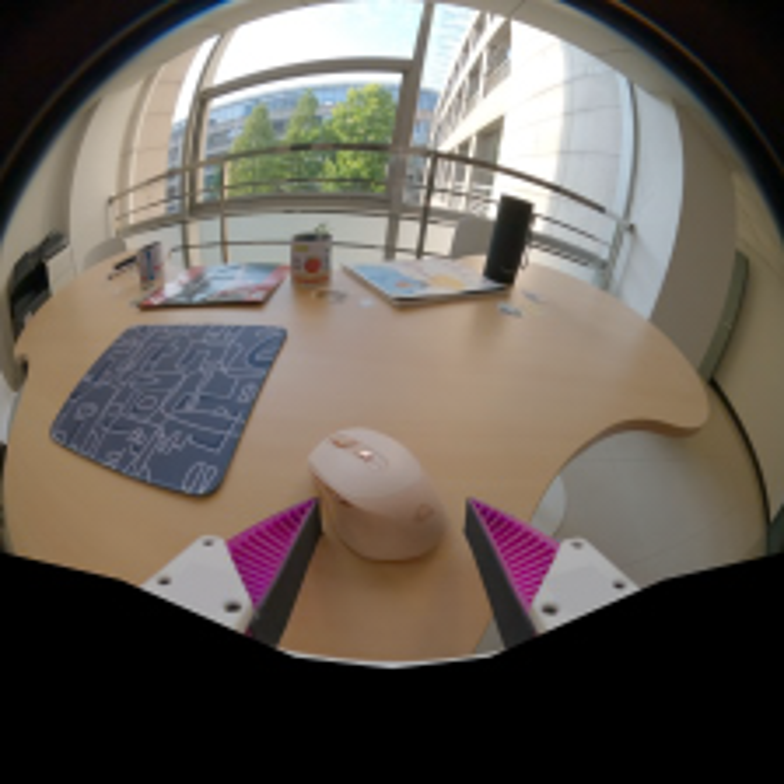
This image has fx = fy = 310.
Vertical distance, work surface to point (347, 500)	3.6 centimeters
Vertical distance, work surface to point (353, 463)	3.7 centimeters
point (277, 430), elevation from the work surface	0.0 centimeters
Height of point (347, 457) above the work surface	3.5 centimeters
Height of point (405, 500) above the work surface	3.5 centimeters
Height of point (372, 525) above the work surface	2.7 centimeters
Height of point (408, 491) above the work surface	3.6 centimeters
